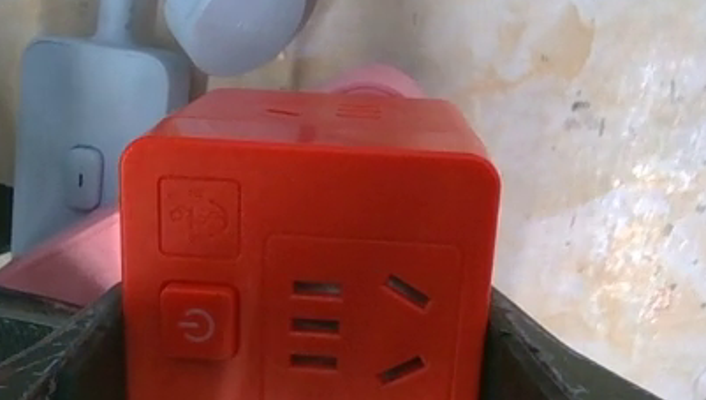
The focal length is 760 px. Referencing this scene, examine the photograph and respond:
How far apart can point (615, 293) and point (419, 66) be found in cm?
9.1

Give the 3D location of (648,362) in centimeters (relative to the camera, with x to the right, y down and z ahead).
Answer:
(9.1, 5.0, 23.6)

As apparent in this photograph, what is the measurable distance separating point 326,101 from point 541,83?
0.308 ft

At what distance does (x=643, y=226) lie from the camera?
227 mm

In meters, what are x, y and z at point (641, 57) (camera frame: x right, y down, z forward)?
(0.081, -0.040, 0.216)

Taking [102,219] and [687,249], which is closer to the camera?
[102,219]

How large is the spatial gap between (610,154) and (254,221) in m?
0.140

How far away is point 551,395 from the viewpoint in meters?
0.093

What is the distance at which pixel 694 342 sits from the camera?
0.233 m

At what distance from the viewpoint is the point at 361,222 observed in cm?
11.6

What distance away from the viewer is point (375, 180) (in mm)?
114

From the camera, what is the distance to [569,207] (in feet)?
0.748

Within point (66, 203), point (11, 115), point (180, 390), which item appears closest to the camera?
point (180, 390)

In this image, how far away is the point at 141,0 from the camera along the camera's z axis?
229 mm

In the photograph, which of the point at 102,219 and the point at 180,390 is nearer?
the point at 180,390

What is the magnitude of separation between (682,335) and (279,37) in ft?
0.494

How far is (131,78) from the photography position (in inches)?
8.14

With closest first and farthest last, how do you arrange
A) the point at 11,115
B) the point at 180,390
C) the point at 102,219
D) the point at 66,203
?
1. the point at 180,390
2. the point at 102,219
3. the point at 66,203
4. the point at 11,115

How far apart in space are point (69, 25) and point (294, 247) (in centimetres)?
15.4

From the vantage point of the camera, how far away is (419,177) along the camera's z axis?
4.47 inches

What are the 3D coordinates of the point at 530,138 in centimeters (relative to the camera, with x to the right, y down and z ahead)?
(5.2, -1.8, 22.5)

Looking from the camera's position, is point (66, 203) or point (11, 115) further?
point (11, 115)

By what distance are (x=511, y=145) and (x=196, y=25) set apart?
97mm
